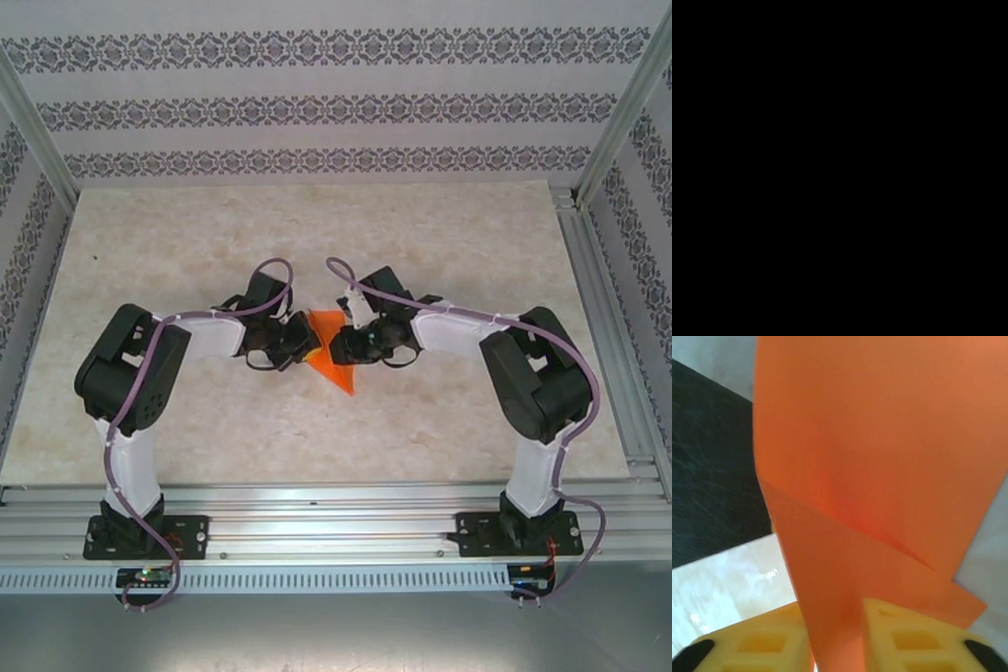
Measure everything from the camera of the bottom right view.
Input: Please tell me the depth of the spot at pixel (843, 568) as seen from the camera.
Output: 0.083 m
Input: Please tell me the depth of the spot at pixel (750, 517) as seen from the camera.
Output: 0.079 m
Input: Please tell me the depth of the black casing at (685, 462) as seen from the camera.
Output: 0.071 m
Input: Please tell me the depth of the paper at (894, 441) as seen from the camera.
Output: 0.094 m
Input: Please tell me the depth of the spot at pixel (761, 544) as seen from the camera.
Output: 0.146 m
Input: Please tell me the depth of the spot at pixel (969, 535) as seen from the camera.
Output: 0.091 m
